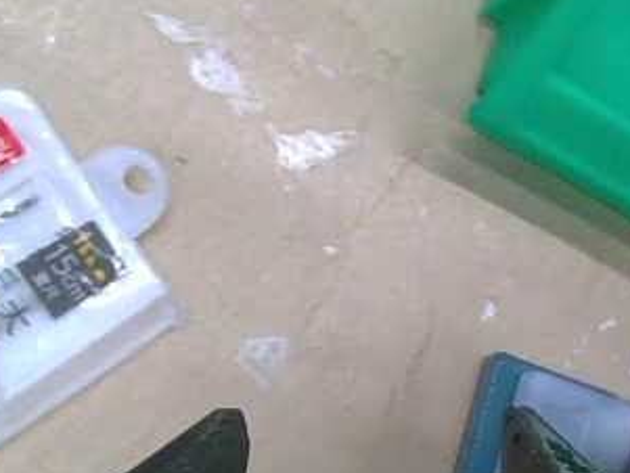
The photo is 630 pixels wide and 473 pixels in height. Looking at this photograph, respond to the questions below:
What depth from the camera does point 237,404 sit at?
0.837 ft

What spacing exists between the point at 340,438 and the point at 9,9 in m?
0.16

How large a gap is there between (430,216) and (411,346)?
0.152 ft

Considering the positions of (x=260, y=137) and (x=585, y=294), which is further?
(x=585, y=294)

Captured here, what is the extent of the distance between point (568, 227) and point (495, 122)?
6.6 cm

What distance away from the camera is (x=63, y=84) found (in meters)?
0.25

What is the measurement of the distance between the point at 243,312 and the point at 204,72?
0.08 metres

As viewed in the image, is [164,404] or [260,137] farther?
[260,137]

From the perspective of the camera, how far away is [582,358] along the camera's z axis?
0.30 meters

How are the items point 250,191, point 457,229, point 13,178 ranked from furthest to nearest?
1. point 457,229
2. point 250,191
3. point 13,178

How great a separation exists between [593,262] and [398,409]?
10.0 centimetres

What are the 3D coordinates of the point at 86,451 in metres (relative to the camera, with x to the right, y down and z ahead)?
(-0.065, 0.062, 0.239)

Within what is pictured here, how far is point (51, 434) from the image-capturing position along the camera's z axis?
237mm

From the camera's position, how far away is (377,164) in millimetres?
282

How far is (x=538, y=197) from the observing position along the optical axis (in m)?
0.30

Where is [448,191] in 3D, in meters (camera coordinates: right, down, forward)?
(0.048, -0.016, 0.290)

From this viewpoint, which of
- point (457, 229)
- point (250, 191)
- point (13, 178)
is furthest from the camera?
point (457, 229)

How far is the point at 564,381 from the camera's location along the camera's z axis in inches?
11.29

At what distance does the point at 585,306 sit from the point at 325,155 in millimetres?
117

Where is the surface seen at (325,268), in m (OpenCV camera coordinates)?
(0.004, 0.011, 0.271)

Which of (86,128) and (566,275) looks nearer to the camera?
(86,128)

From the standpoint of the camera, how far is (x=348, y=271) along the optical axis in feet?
0.90

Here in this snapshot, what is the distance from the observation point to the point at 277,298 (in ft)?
0.87
